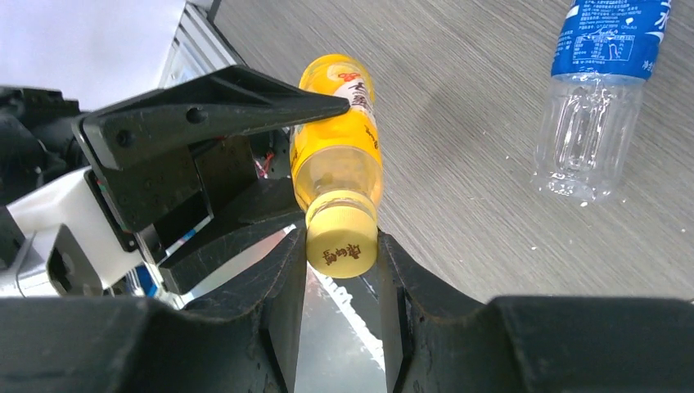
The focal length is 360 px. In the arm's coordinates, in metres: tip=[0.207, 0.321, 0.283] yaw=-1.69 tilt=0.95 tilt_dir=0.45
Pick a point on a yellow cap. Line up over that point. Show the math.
Yellow cap: pixel (341, 242)
Where the gripper would land: (341, 237)
Gap right in the picture ~ 0.008 m
Gap up in the picture ~ 0.001 m
Picture right, in the arm's axes = (cos(yaw), sin(yaw)) = (cos(-1.69), sin(-1.69)) = (-0.119, -0.993)
Picture up, in the arm's axes = (-sin(yaw), cos(yaw)) = (0.993, -0.119)
Move = gap right * picture right + gap up * picture up = 0.008 * (-0.119, -0.993) + 0.001 * (0.993, -0.119) = (0.000, -0.008) m
New position = tip + move = (0.207, 0.321) + (0.000, -0.008) = (0.207, 0.313) m
Distance to move = sqrt(0.000**2 + (-0.008)**2) = 0.008 m
Lined up already (within 0.02 m)? 0.008 < 0.02, so yes
